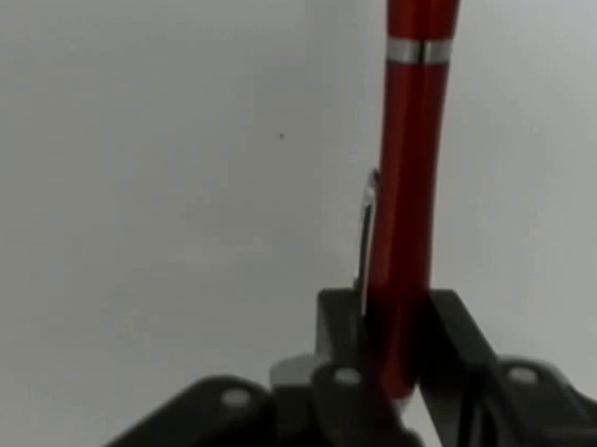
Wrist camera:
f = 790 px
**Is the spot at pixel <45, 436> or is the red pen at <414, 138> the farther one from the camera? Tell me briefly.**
Looks like the spot at pixel <45, 436>.

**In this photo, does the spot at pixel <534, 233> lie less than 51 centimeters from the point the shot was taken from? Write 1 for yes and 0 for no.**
1

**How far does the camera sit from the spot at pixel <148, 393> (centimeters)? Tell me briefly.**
Around 25.6 centimeters.

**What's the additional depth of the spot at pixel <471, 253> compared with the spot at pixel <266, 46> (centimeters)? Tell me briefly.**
Just about 5.2 centimeters.

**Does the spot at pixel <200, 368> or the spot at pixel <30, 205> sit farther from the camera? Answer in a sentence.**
That would be the spot at pixel <200, 368>.

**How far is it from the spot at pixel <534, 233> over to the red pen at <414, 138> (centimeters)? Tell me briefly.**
10.0 centimeters or so.

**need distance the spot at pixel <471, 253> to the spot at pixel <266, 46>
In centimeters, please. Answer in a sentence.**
It's about 9.5 centimeters.

